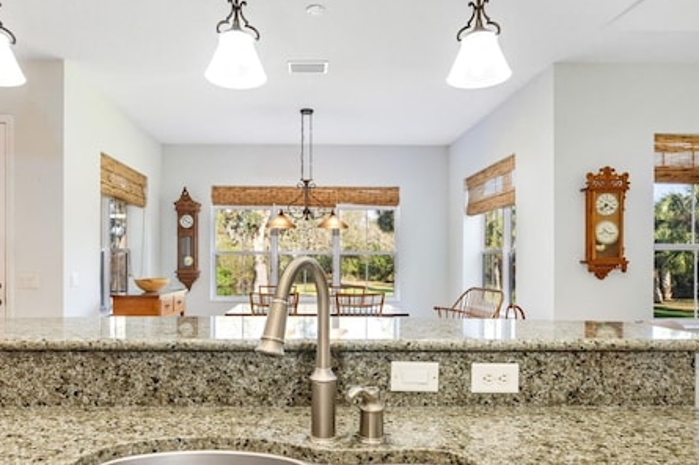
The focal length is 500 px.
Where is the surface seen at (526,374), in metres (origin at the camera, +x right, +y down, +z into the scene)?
(0.41, 0.33, 1.17)

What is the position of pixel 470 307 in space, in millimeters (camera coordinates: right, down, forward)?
(1197, 755, 5016)

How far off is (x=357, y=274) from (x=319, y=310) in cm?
512

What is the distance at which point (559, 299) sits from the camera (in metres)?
3.48

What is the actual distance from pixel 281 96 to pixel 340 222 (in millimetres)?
1364

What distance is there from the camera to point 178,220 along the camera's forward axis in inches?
226

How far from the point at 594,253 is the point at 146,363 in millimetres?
3153

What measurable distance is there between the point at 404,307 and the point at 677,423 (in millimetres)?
4963

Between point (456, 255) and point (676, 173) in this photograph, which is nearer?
point (676, 173)

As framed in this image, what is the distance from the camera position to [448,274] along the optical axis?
5998 millimetres

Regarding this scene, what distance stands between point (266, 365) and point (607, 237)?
3047mm

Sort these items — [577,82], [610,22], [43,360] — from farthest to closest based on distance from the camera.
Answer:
[577,82]
[610,22]
[43,360]

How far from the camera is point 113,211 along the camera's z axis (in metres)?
4.60

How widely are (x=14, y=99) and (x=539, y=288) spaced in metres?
3.93

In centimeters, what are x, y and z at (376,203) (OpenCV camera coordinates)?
(31, -34, 600)

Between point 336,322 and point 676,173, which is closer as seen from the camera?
point 336,322

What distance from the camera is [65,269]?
3.31 meters

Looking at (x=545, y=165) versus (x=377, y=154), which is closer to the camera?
(x=545, y=165)

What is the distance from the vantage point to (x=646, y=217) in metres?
3.57

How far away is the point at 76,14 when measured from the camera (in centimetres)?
269

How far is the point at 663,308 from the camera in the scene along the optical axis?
3834 mm

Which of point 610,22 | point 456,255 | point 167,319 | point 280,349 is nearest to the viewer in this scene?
point 280,349

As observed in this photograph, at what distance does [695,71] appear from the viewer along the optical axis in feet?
12.1
